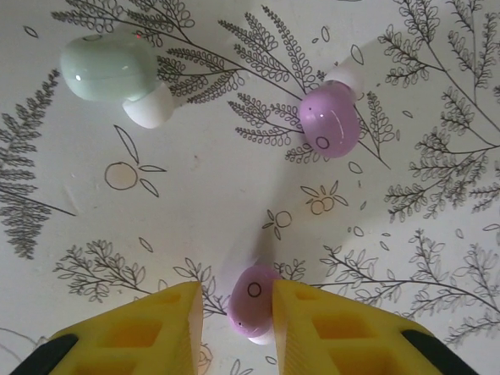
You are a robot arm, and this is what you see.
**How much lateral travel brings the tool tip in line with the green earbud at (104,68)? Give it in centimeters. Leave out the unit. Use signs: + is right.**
-3.0

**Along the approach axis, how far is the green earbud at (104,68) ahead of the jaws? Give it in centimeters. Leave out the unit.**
0.6

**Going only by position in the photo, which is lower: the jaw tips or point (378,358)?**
point (378,358)

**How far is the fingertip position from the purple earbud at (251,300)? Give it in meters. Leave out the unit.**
0.006

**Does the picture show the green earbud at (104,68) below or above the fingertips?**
above

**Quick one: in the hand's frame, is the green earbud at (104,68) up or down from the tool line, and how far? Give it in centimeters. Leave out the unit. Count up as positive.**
6.2

